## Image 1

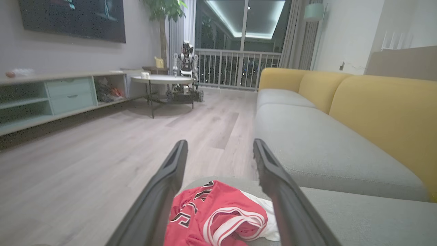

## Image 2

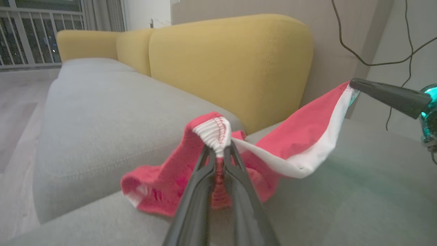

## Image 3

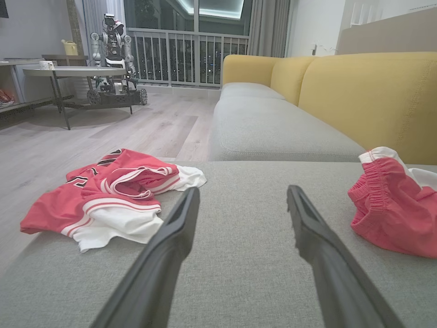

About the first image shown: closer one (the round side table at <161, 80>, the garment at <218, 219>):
the garment
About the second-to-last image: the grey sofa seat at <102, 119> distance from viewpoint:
17.3 inches
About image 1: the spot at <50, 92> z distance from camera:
54.2 inches
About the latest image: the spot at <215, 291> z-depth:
9.0 inches
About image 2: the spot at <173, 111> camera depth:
20.5 inches
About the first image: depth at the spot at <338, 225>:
12.8 inches
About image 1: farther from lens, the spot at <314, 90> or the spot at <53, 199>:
the spot at <314, 90>
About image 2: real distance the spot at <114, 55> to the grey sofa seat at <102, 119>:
89.8 inches
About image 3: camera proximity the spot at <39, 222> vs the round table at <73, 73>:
the spot at <39, 222>
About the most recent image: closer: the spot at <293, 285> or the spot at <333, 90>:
the spot at <293, 285>
